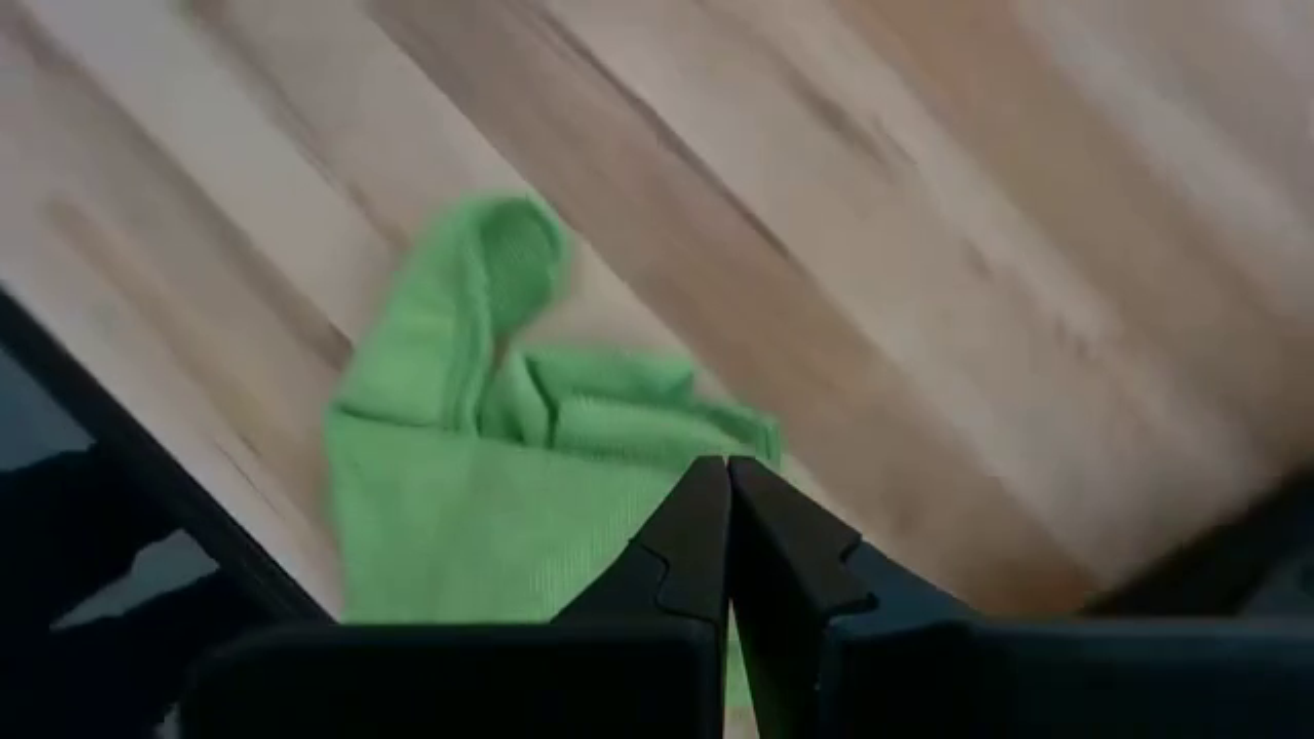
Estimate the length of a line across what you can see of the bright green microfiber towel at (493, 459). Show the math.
True size ≈ 11.6 cm
Edges: (348, 613), (597, 351)
Size in pixels = √((597 - 348)² + (613 - 351)²) = 361 px
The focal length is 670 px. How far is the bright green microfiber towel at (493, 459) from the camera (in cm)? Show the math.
Depth = focal length × true size / size in pixels = 670 × 11.6 / 361 = 21.5 cm
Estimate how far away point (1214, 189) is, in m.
0.18
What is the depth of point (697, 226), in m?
0.21
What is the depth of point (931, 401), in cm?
21.1
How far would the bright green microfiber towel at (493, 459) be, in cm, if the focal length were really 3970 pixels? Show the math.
Depth = focal length × true size / size in pixels = 3970 × 11.6 / 361 = 127.6 cm
